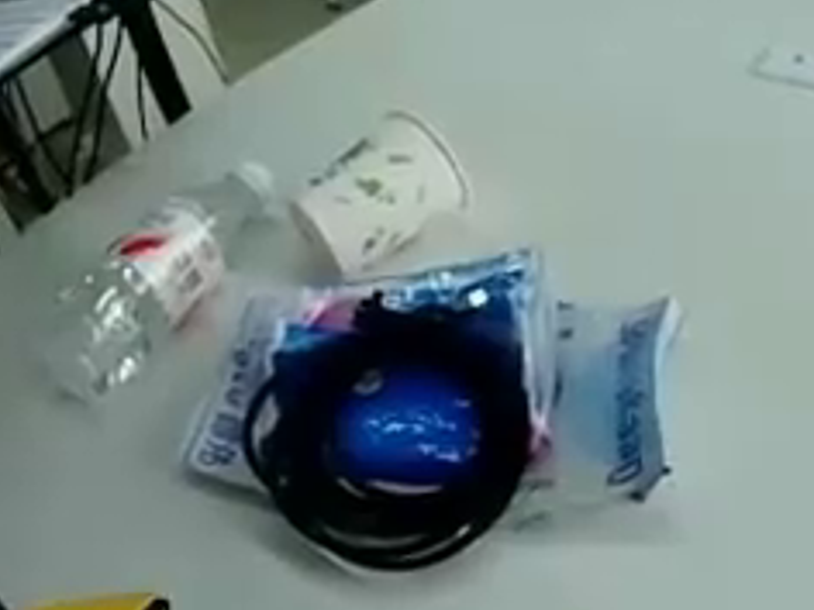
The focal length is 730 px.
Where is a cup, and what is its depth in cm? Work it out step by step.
Position in the image: (394, 180)
Opposite edges: (318, 246), (445, 145)
Size in the image = √((445 - 318)² + (246 - 145)²) = 162 px
True size ≈ 8.4 cm
Depth = focal length · true size / size in the image = 730 · 8.4 / 162 = 37.9 cm
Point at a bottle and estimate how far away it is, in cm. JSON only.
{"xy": [163, 267], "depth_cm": 36.2}
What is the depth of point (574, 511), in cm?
26.5
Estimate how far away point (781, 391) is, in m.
0.289
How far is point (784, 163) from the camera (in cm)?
40.9
